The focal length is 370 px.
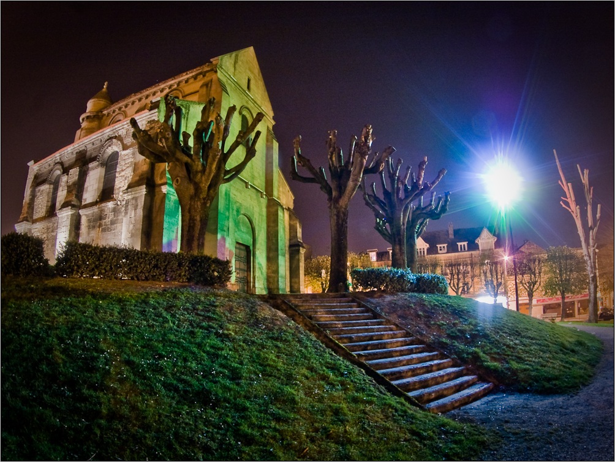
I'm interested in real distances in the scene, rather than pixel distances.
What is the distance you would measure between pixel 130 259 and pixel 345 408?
25.4ft

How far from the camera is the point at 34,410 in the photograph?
4.04m

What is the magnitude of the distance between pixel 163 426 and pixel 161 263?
7.25 metres

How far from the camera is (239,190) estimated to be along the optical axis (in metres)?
20.9

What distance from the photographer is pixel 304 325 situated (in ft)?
30.1

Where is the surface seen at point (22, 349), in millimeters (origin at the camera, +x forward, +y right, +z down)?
(5145, -3967, 1653)

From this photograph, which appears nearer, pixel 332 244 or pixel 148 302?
pixel 148 302

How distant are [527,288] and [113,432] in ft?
144

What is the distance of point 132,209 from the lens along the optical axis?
1717 centimetres

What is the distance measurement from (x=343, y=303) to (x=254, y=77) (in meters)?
18.6

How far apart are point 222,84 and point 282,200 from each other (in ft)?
26.5

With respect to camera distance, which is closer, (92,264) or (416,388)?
(416,388)

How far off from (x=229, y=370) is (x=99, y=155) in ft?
62.2

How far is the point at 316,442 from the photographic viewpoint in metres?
4.76

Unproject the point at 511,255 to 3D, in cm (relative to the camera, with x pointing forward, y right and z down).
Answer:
(2302, 1274, 151)

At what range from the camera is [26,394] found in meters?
4.29

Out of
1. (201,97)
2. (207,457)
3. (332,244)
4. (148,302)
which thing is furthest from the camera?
(201,97)

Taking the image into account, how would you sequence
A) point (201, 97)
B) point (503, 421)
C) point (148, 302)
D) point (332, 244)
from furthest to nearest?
point (201, 97), point (332, 244), point (148, 302), point (503, 421)

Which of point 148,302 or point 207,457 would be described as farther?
point 148,302

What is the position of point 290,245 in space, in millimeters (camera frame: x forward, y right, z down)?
(25406, -1160, 991)

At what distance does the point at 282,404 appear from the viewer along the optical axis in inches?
213

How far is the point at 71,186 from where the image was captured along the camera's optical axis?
21.5 meters

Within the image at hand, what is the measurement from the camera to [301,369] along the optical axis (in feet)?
21.8
